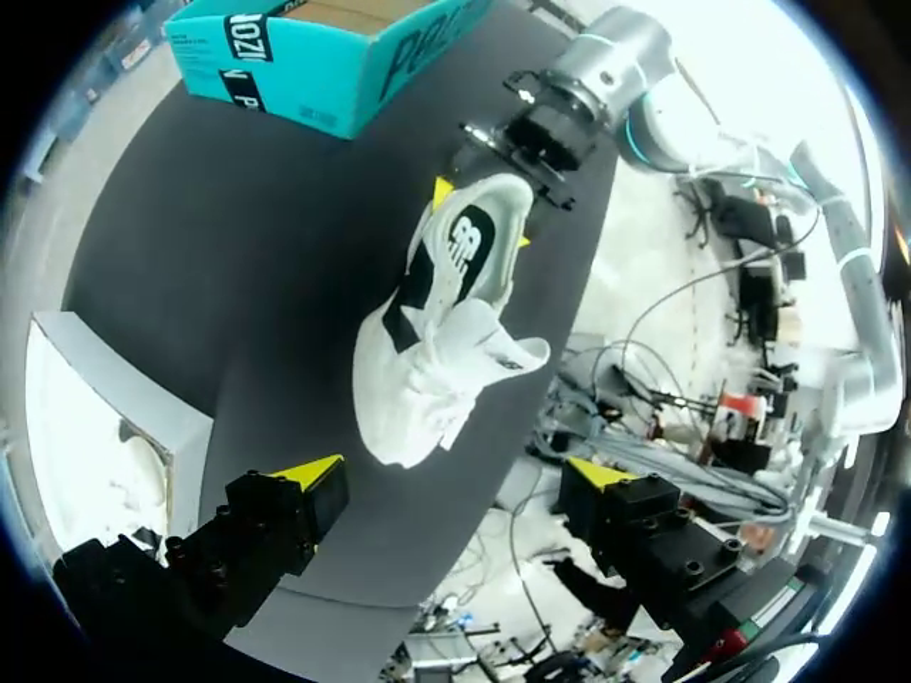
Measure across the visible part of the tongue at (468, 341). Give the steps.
Physical size: about 6.4 cm
Edges: (441, 324), (519, 374)
Apparent size = sqrt((519 - 441)^2 + (374 - 324)^2) = 93 px
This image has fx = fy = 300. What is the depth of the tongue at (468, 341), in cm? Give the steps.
Distance = focal length * physical size / apparent size = 300 * 6.4 / 93 = 20.6 cm
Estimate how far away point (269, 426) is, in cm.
26.5
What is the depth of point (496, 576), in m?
1.390
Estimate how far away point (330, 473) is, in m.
0.089
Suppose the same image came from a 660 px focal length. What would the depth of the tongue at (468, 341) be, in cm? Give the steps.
Distance = focal length * physical size / apparent size = 660 * 6.4 / 93 = 45.4 cm
